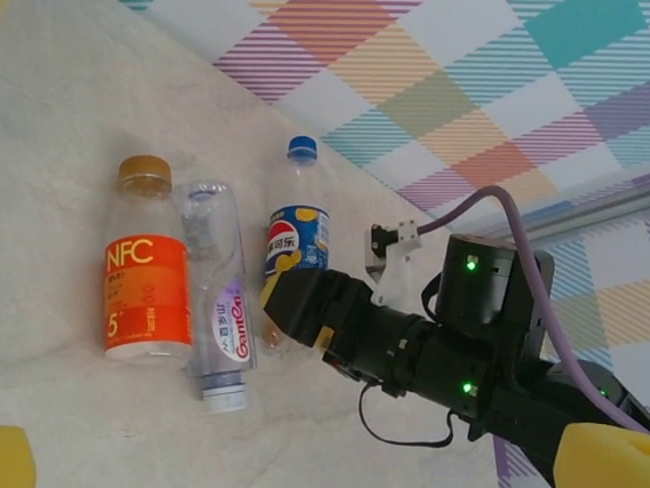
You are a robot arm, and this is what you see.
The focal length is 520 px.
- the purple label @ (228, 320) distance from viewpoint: 386mm.
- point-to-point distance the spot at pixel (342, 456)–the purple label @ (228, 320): 224mm.
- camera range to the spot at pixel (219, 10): 489mm.
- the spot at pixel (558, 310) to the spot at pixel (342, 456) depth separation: 335mm.
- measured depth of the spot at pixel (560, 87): 608mm.
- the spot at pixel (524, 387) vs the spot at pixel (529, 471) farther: The spot at pixel (529, 471).
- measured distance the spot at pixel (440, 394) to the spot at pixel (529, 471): 546mm.
